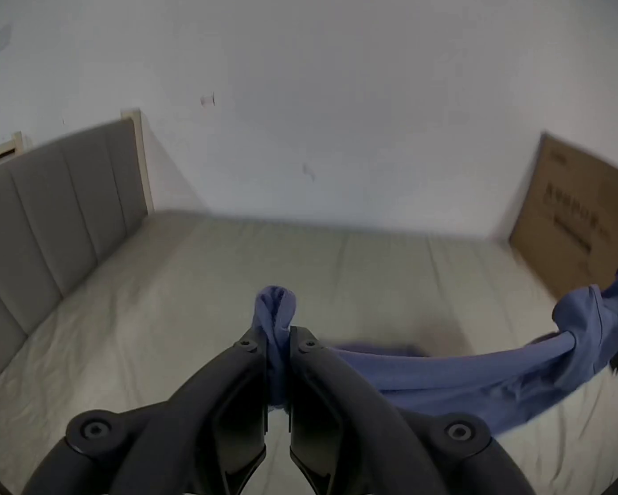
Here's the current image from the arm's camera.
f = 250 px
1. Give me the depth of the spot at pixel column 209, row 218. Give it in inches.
31.0 inches.
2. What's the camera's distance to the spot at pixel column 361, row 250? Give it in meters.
0.721 meters.
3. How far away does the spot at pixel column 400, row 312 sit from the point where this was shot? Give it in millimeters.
532 millimeters.
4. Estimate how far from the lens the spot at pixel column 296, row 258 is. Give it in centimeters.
66.2 centimeters.
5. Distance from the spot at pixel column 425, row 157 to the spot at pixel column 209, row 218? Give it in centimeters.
74.2 centimeters.
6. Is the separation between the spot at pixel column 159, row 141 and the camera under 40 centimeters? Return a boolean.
False
